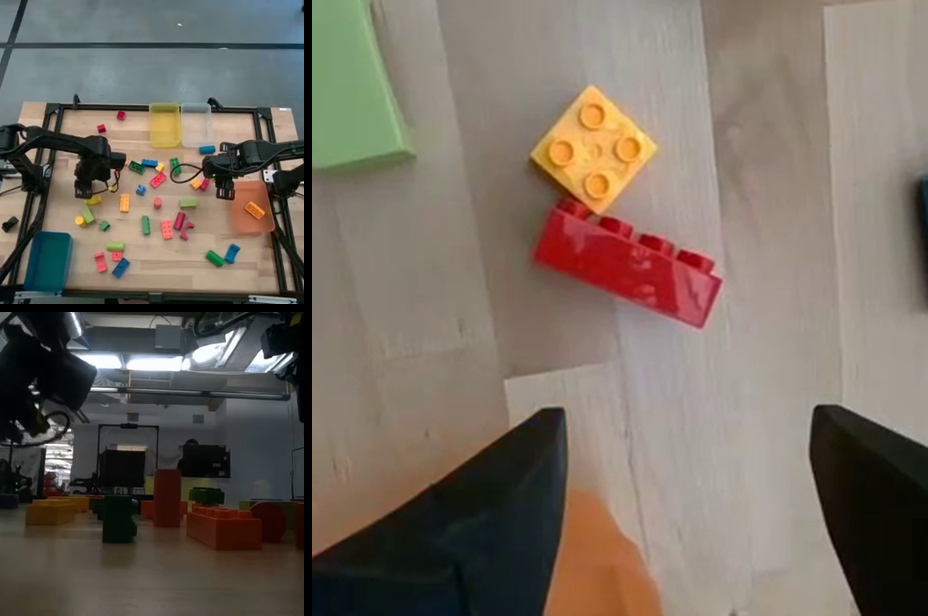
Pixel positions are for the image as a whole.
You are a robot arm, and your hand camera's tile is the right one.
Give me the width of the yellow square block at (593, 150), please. 3.1 cm
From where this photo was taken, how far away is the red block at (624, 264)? 21.4 cm
